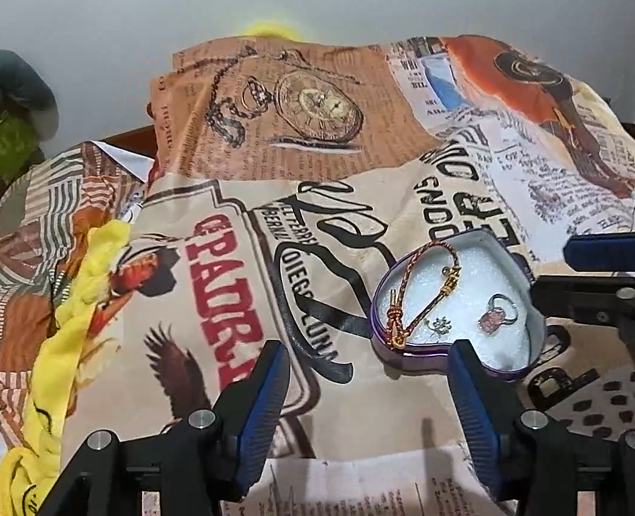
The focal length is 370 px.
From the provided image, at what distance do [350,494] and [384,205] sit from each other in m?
0.233

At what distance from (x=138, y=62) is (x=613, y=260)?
1.451 metres

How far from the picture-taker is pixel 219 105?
42.1cm

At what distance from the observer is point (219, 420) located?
3.13 inches

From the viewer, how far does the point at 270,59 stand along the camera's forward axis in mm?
475

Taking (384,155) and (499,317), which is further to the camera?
(384,155)

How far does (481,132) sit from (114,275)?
0.381m

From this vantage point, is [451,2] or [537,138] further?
[451,2]

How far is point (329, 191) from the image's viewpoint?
1.134 ft

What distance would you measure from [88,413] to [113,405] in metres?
0.027

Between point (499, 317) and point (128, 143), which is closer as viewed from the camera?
point (499, 317)

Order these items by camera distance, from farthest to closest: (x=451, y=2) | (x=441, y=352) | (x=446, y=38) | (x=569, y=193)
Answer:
1. (x=451, y=2)
2. (x=446, y=38)
3. (x=569, y=193)
4. (x=441, y=352)

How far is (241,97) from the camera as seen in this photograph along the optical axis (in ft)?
1.413

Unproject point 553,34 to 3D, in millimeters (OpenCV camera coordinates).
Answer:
(991, -999, 1130)

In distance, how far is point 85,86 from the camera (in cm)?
109.7

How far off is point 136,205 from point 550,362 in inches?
22.74

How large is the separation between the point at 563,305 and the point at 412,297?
9.3cm

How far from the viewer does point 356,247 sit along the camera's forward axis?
261 millimetres

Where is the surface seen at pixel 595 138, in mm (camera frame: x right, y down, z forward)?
(442, -198, 442)

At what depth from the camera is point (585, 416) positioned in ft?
0.446

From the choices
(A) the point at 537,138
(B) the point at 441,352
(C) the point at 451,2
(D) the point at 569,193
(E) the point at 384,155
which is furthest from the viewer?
(C) the point at 451,2

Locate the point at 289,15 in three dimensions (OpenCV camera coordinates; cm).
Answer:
(-12.7, -83.9, 107.4)

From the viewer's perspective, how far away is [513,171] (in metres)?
0.313
